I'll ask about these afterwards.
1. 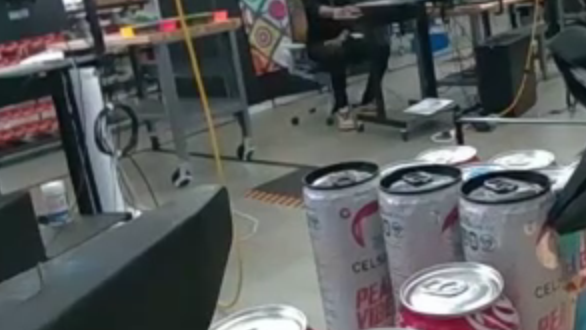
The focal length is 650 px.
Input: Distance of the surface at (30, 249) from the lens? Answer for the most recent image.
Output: 8.5 ft
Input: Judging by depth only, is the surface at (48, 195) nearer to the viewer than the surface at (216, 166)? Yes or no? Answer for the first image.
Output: yes
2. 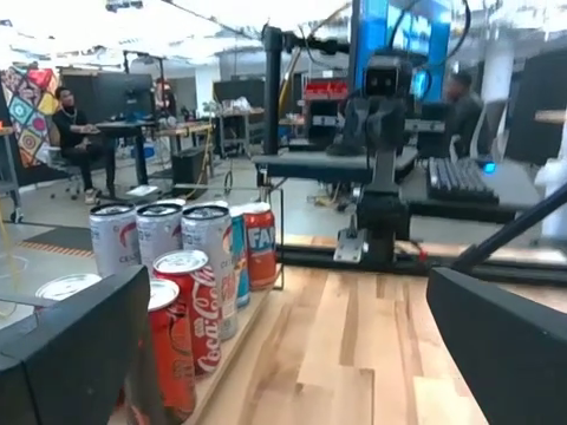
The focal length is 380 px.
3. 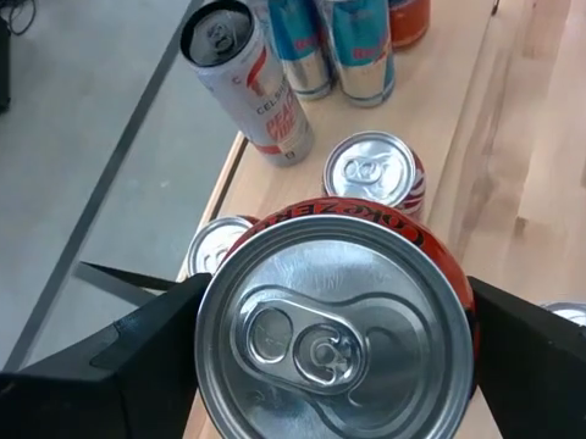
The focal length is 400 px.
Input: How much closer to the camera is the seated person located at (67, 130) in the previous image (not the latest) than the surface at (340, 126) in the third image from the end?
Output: 2.8 ft
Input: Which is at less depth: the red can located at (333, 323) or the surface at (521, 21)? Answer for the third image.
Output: the red can located at (333, 323)
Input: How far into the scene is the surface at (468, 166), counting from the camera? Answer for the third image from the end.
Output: 1.6 ft
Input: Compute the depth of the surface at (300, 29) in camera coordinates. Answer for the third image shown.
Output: 1.0 ft
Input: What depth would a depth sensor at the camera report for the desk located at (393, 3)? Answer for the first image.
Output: 13.9 ft
